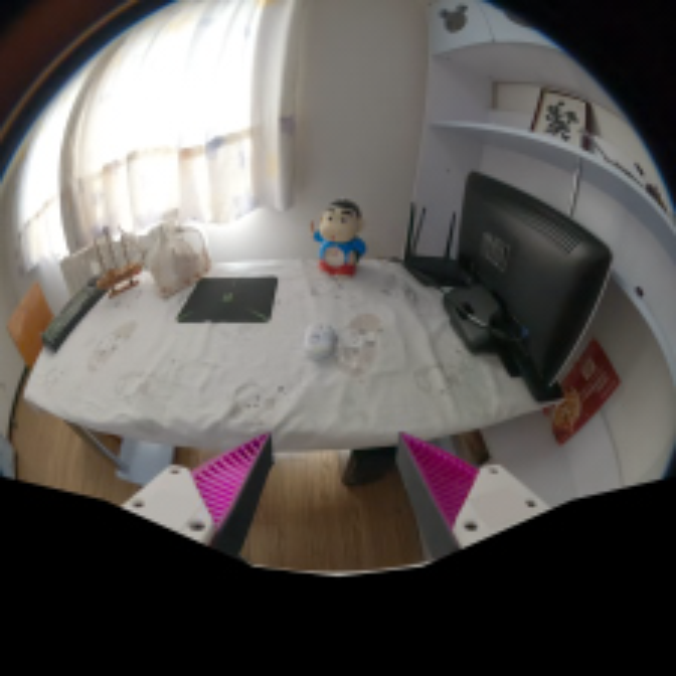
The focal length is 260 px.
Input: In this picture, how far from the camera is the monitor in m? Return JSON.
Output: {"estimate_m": 0.400}
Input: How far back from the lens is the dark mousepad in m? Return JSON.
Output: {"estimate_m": 0.660}
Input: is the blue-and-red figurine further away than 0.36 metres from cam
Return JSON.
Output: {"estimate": true}
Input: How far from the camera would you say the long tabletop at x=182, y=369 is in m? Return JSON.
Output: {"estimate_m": 0.470}
